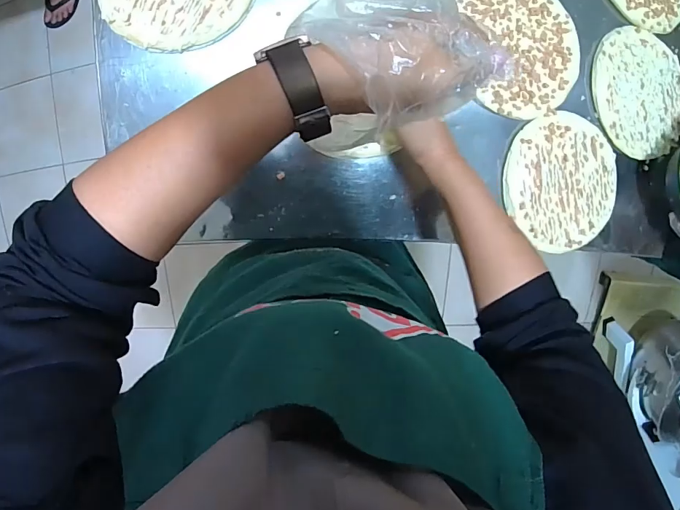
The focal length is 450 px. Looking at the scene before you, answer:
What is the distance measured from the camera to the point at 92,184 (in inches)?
8.38

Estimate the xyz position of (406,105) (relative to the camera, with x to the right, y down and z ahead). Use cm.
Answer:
(3.4, -7.3, 20.9)

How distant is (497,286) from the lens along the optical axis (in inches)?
15.14

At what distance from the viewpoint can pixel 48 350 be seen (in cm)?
17.4

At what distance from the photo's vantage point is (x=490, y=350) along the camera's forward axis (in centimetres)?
37.7

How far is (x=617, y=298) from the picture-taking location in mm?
1451

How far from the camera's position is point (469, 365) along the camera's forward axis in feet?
0.85

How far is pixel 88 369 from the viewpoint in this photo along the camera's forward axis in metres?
0.18

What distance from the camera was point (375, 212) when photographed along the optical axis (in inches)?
23.40

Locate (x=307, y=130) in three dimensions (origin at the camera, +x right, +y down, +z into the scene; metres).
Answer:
(-0.015, -0.064, 0.222)

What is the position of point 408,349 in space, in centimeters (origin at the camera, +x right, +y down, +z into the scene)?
(3.6, 4.8, 22.8)

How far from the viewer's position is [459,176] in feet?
1.30
